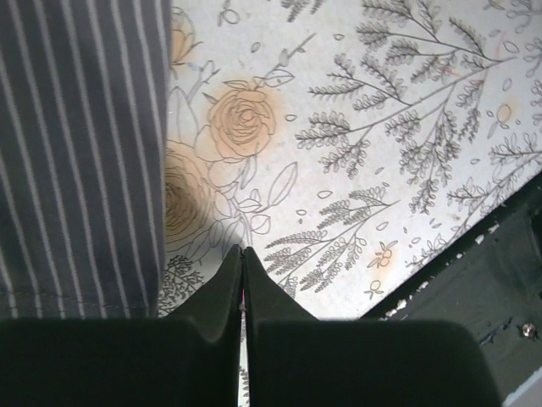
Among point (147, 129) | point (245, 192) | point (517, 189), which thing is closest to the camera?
point (147, 129)

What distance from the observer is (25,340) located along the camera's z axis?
0.102ft

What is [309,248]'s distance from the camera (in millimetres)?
165

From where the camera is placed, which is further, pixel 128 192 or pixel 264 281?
pixel 128 192

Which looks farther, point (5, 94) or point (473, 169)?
point (473, 169)

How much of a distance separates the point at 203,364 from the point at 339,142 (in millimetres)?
130

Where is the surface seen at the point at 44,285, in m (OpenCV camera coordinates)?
(-0.081, 0.029, 0.125)

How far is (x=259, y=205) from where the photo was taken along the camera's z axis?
0.15m

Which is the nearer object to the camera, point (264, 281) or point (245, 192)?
point (264, 281)

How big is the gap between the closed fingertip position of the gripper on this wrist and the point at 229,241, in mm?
8

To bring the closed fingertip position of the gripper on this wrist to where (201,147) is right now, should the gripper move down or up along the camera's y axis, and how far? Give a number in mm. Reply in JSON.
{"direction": "up", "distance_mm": 42}

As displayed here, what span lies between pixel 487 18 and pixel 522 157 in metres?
0.08

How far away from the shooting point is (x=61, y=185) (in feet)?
0.39

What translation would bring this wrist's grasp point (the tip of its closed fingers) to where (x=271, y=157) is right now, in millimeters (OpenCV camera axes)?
(11, -39, 0)

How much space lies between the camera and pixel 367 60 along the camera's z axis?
15.5 cm

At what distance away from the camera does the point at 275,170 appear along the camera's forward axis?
0.495 feet

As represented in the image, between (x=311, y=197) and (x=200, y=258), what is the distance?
2.12 inches

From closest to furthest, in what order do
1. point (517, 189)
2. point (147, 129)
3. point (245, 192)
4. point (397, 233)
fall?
point (147, 129) < point (245, 192) < point (397, 233) < point (517, 189)

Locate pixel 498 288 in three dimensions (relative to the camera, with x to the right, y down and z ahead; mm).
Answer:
(132, 49, 217)

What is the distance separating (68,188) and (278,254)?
0.09 meters

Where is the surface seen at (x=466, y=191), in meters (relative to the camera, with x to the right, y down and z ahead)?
(0.101, -0.006, 0.194)

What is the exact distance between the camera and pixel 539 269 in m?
0.23

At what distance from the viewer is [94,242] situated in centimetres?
12.7

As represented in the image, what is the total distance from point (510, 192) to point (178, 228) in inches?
7.09

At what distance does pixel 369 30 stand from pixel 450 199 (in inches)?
3.72

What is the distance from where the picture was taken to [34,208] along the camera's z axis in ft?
0.39

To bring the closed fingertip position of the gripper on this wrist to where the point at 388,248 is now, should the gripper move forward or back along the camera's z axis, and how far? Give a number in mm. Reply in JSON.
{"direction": "forward", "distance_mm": 34}
